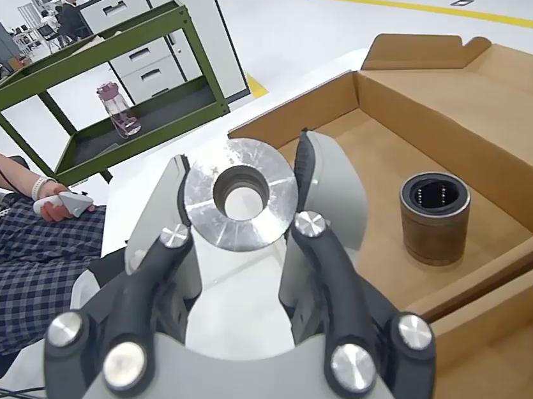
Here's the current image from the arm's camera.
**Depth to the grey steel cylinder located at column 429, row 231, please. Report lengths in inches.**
about 9.4 inches

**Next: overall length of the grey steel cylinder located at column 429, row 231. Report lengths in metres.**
about 0.083 metres

